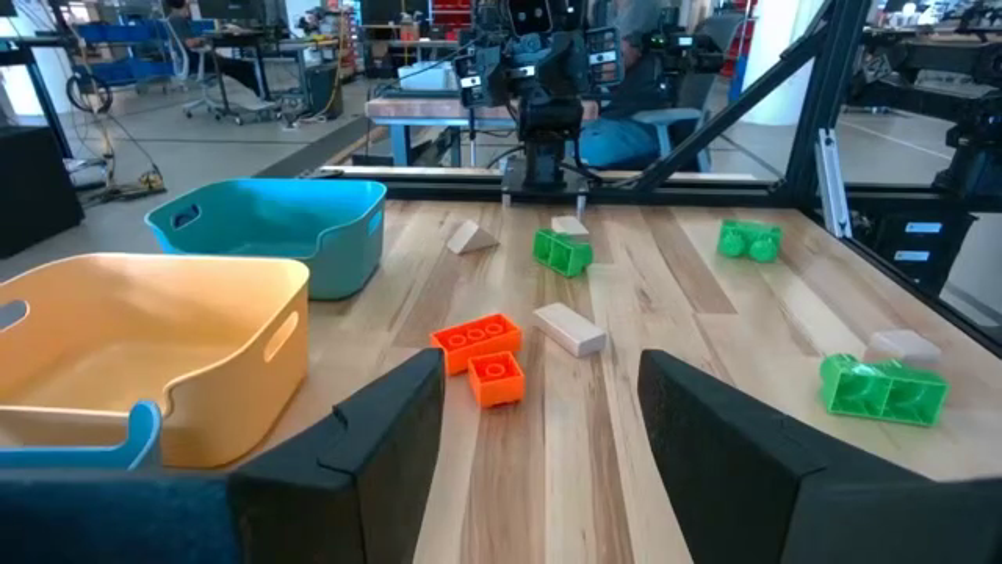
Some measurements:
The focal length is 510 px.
| camera-to-green block at (896, 392) distance | 33.0 centimeters |
| gripper opening for the small red-orange block at (495, 370) | 3.7 centimeters |
| the green block at (896, 392) aperture needed | 3.9 centimeters |
| camera depth of the small red-orange block at (495, 370) | 36.0 centimeters |
